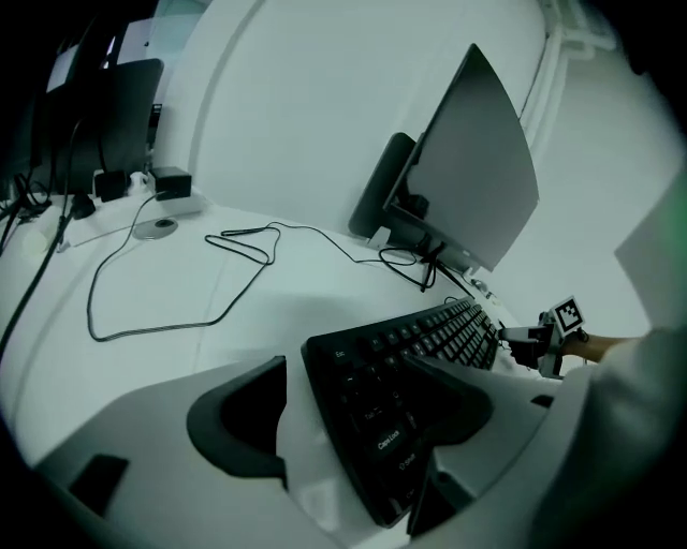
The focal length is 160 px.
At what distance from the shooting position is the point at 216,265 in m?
0.15

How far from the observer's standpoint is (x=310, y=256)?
252mm

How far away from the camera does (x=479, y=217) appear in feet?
1.04

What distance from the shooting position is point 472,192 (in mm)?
266

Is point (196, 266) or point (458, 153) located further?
point (458, 153)

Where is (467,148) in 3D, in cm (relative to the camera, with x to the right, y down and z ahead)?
(21.4, -22.5, 20.1)

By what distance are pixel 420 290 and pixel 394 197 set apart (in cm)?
19.8

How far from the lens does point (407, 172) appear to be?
21.3 cm

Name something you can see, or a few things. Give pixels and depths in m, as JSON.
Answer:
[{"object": "keyboard", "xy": [369, 403], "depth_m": 0.092}]

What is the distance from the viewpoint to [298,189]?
358 mm

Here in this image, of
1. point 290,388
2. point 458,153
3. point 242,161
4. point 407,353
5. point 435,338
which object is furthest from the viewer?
point 242,161

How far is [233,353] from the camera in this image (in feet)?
0.33

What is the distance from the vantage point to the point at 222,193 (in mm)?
300

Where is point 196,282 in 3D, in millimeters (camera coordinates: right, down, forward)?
(-147, 7, 127)

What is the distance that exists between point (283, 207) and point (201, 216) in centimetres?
19.9

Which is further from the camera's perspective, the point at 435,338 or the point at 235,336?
the point at 435,338

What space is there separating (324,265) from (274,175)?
0.26 metres

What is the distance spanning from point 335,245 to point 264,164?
24.9cm
